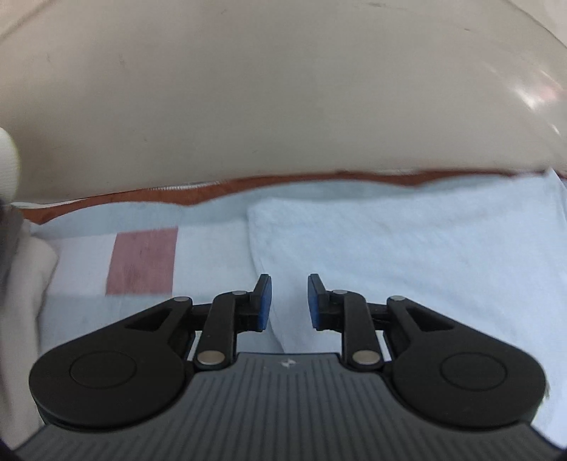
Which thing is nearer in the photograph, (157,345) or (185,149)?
(157,345)

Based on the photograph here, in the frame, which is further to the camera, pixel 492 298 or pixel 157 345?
pixel 492 298

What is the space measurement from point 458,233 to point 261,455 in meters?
0.236

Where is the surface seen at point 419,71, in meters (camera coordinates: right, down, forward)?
(0.119, -0.144, 0.184)

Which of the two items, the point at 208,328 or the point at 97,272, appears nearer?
the point at 208,328

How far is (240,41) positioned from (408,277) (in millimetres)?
218

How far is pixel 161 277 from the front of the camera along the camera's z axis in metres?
0.178

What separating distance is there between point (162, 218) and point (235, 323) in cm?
15.5

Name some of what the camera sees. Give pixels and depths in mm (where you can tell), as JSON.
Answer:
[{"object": "bunched off-white cloth", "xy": [21, 301]}, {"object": "cover", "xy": [141, 262], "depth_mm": 184}, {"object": "smooth cream padded panel", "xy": [247, 106], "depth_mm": 207}, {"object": "pale blue garment", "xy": [407, 255], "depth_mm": 191}]

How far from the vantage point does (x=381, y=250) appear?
19.4 cm

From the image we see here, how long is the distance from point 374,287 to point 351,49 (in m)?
0.185

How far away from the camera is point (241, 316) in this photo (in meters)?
0.095

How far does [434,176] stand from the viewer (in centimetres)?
24.9

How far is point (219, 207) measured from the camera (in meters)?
0.214

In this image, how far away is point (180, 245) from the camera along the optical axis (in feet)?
0.636

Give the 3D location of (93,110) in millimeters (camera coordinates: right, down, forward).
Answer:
(-179, -112, 174)

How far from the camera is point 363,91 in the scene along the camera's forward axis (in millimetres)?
203

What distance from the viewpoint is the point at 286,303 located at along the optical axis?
0.170 meters
